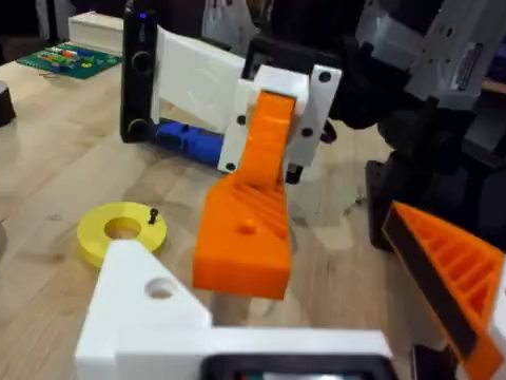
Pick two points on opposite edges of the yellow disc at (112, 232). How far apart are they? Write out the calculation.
Real span ≈ 8.7 cm
Edge pixels: (78, 241), (163, 220)
Span in pixels = √((163 − 78)² + (241 − 220)²) = 88 px
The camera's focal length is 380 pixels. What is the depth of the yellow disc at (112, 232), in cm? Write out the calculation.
Distance from the camera = focal length × real span / span in pixels = 380 × 8.7 / 88 = 37.6 cm
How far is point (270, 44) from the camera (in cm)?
26.7
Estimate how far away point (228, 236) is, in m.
0.16
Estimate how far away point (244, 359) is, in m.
0.10
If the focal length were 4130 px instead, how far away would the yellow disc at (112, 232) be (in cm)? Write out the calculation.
Distance from the camera = focal length × real span / span in pixels = 4130 × 8.7 / 88 = 408.3 cm
